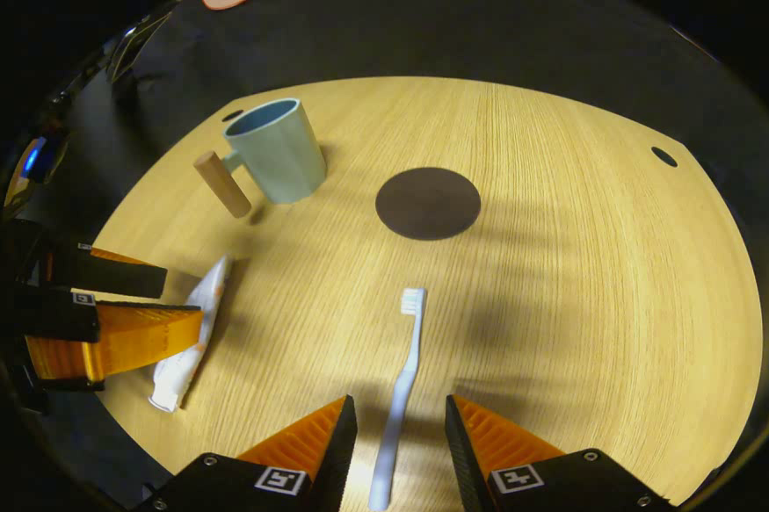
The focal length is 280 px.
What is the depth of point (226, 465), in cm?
6.2
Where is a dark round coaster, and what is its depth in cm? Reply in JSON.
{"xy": [426, 202], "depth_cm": 24.2}
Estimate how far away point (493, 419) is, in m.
0.11
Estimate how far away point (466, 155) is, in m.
0.27
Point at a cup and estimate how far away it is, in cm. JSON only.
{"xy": [271, 136], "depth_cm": 18.1}
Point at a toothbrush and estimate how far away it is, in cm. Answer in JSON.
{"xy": [415, 294], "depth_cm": 20.2}
